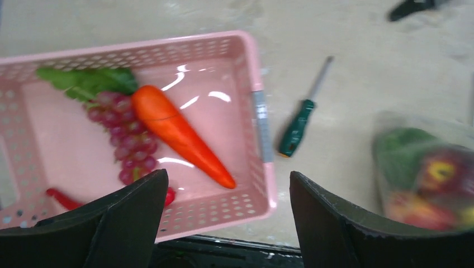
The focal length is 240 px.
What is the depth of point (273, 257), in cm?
37.5
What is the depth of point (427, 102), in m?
0.39
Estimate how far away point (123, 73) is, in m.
0.29
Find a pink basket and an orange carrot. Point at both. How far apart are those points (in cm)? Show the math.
Pink basket: pixel (56, 154), depth ≈ 31.4 cm
Orange carrot: pixel (157, 113), depth ≈ 28.3 cm
Difference in the image plane ≈ 15.3 cm
Depth difference = 31.4 − 28.3 = 3.1 cm
Distance = √(difference in the image plane² + depth difference²) = √(15.3² + 3.1²) = 15.6 cm
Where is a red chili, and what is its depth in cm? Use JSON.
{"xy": [68, 203], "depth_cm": 31.0}
